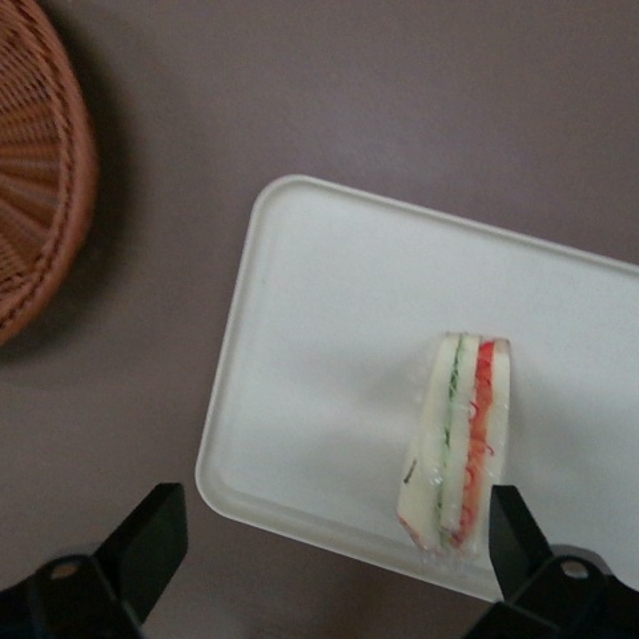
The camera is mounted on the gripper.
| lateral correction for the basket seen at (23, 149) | left |
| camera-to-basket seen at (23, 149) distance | 0.373 metres |
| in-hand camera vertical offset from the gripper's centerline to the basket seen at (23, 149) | 0.144 metres up |
